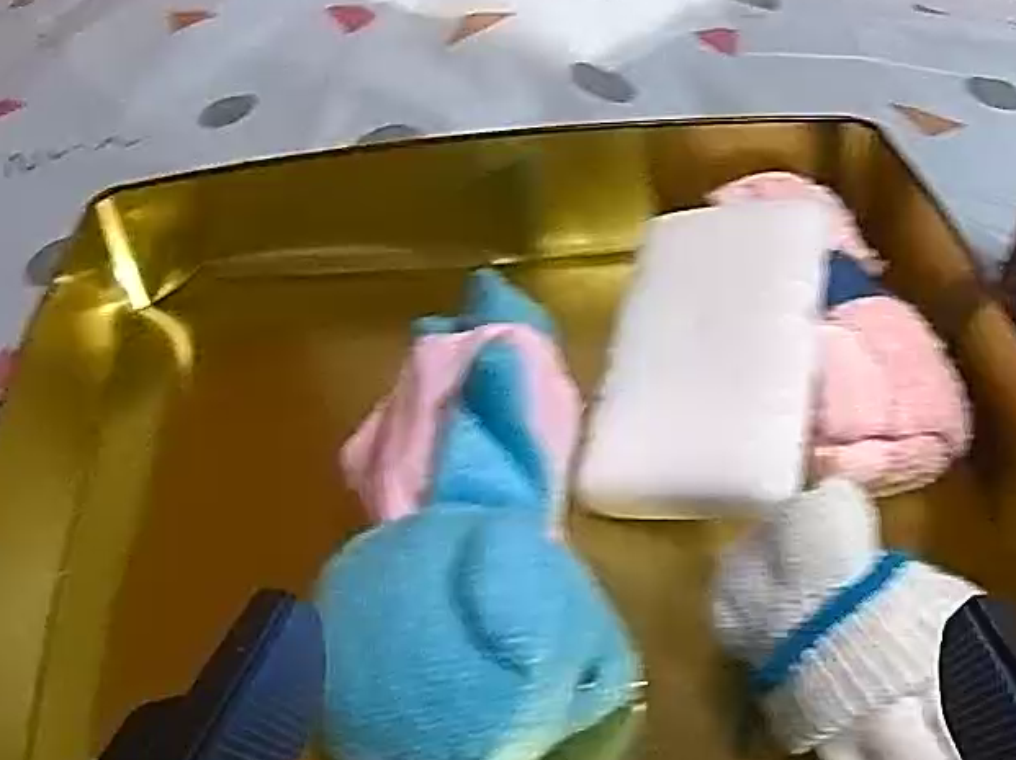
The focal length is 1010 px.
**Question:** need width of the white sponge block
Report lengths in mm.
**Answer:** Around 59 millimetres

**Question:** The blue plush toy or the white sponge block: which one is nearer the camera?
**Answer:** The blue plush toy

